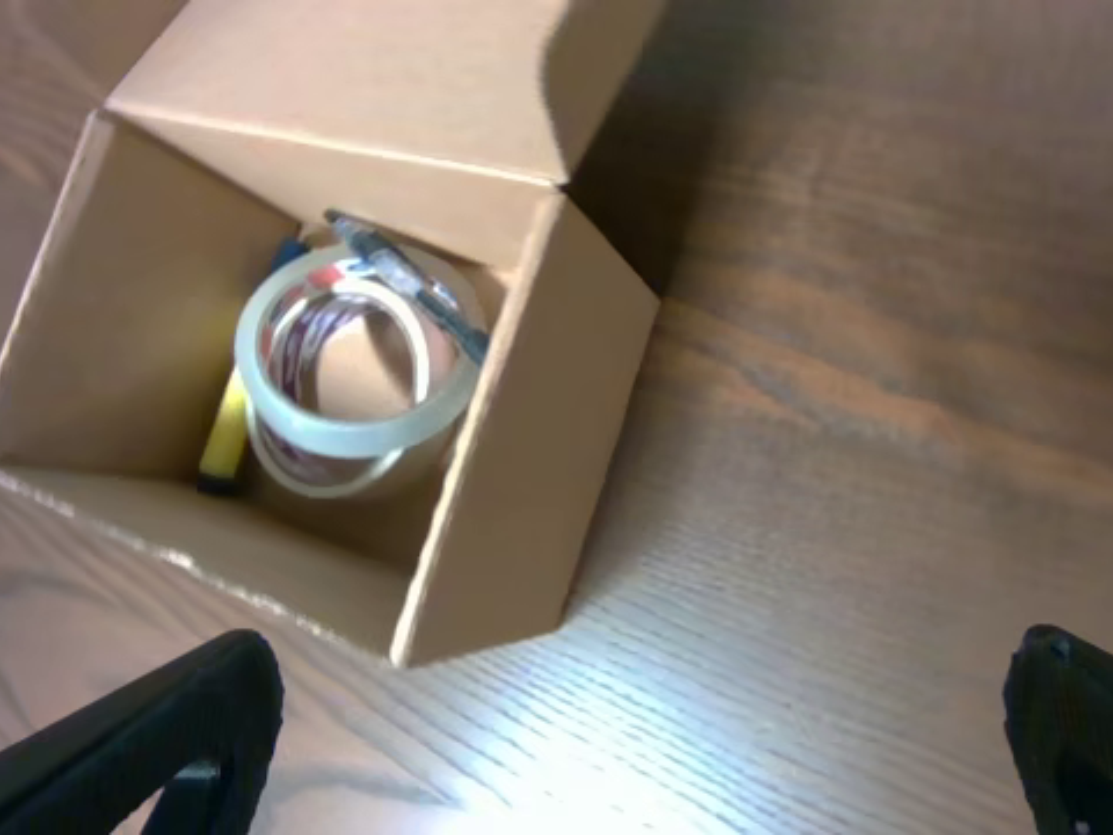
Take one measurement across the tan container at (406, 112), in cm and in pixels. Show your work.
Actual size ≈ 21.2 cm
Opposite edges: (69, 179), (636, 368)
Size in the image = sqrt((636 - 69)^2 + (368 - 179)^2) = 598 px
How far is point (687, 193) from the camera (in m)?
0.296
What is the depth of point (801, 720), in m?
0.252
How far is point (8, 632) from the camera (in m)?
0.375
